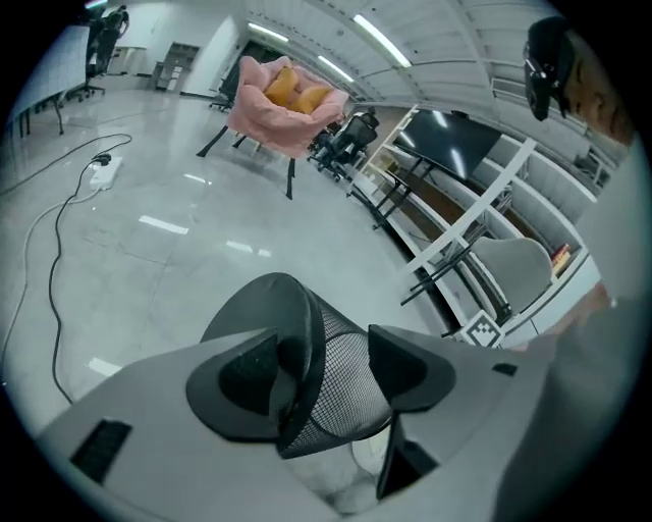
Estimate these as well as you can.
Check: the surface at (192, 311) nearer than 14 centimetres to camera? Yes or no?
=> no
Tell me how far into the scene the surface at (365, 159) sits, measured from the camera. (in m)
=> 3.476 metres
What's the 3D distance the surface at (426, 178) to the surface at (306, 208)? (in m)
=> 2.149 metres
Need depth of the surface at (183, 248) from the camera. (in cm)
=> 33.5 centimetres
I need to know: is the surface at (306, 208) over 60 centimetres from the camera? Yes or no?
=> yes
